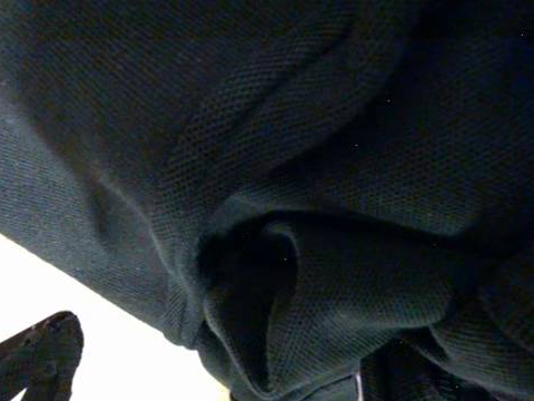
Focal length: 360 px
Where do I need to move, side to side and up and down, to be pointing at the T-shirt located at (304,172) in m?
=> 0.010 m to the right / 0.048 m up
